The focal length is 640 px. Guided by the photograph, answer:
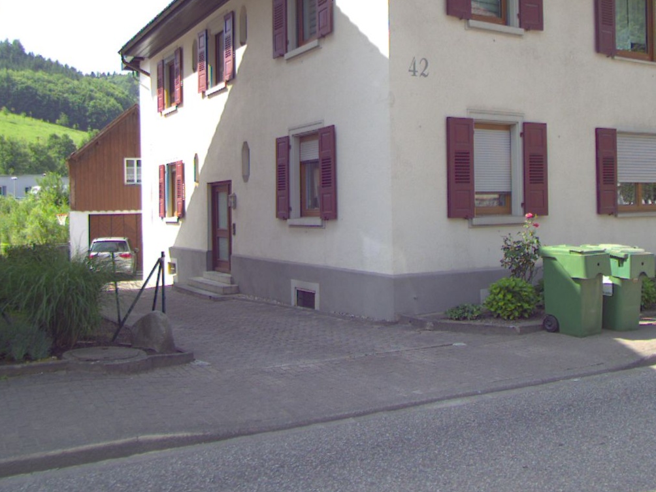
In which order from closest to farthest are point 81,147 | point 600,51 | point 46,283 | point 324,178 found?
point 46,283, point 324,178, point 600,51, point 81,147

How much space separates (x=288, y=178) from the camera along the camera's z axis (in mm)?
11947

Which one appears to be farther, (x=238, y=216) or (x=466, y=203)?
(x=238, y=216)

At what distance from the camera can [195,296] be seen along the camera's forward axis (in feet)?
45.4

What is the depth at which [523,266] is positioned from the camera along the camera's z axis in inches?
421

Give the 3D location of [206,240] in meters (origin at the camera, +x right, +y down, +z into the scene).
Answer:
(-3.03, -0.15, 15.73)

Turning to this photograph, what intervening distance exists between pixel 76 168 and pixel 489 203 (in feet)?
68.0

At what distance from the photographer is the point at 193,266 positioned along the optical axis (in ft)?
53.0

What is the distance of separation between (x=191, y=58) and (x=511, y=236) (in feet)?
31.6

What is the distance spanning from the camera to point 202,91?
1511 cm

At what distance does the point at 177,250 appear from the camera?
17222 mm

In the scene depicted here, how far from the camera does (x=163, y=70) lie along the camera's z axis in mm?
18098

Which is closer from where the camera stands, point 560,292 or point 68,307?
point 68,307

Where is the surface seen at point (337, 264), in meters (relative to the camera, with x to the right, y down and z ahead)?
(0.14, 0.28, 10.61)

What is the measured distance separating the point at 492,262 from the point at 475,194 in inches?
46.0

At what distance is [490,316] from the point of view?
8.91 metres

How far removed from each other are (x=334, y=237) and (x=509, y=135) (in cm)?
332

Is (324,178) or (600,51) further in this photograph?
(600,51)

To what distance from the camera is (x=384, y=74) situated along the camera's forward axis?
367 inches

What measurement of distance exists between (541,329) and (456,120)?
3309mm

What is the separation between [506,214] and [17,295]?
7.48 m

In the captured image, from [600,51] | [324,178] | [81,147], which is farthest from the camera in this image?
[81,147]

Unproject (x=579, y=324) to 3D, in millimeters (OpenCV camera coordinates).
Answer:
(3112, 918, 8310)
